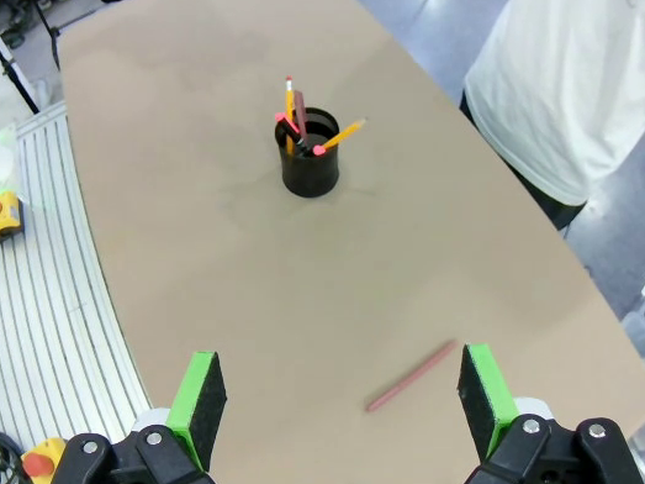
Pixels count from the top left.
Please report the distance between the lens and the point at column 500, row 422. In inches, please.
3.8
Please report the distance between the lens and the point at column 540, row 21. In inches, please.
22.9
Please report the distance between the lens and the point at column 315, row 9. In inches, please.
31.7
Please report the distance between the lens and the point at column 442, row 399. In inches, please.
20.1
Please report the distance between the lens and the point at column 410, row 145. In inches, please.
26.0
Please report the distance between the lens and the point at column 331, row 272. In inches, please.
22.9
